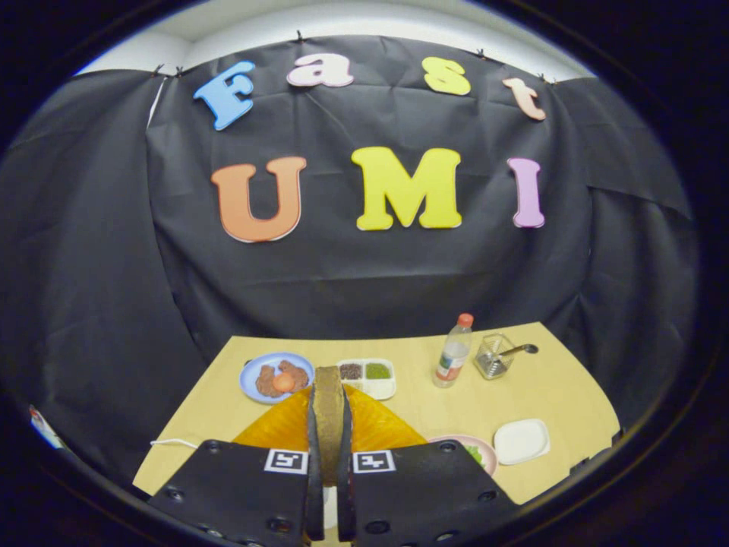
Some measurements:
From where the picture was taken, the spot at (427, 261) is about 81.2 cm away.
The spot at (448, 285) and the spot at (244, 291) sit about 71.2 cm from each other.
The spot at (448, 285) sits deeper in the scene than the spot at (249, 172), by 17.8 cm.
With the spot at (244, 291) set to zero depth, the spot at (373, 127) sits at -10.7 cm.
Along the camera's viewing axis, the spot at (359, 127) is 65.1 cm out.
